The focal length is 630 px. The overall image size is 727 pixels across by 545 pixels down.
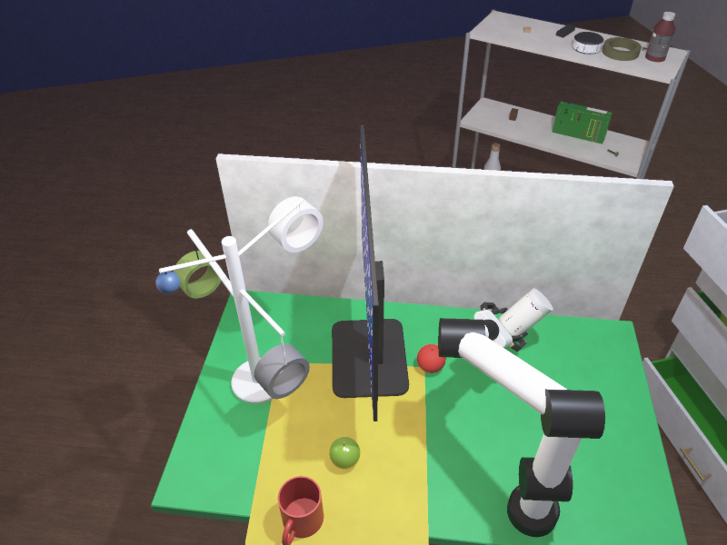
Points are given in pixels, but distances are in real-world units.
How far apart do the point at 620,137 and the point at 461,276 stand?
2.986 feet

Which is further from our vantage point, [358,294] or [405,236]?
[358,294]

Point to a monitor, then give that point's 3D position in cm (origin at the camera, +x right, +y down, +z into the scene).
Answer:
(355, 332), at (-1.8, 14.4, 149.8)

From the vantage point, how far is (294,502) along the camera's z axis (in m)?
1.204

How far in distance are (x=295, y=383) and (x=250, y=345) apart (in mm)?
131

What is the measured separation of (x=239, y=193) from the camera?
4.998ft

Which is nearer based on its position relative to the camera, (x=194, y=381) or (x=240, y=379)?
(x=240, y=379)

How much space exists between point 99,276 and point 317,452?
1.679 m

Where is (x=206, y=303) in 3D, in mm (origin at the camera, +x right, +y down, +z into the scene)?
(-616, 123, 2476)

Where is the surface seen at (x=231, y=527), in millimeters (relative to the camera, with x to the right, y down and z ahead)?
(-385, 743, 1836)

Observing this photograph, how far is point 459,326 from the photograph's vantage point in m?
1.101

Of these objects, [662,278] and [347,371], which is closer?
[347,371]

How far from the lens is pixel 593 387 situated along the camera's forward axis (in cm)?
139.3

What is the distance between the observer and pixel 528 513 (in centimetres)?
114.4

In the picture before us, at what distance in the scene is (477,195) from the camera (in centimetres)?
144.3

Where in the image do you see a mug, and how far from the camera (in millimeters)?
(299, 503), 1202 millimeters

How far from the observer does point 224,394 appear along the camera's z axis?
1.390 meters

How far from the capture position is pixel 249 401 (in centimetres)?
136.2

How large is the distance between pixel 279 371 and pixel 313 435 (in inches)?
8.30
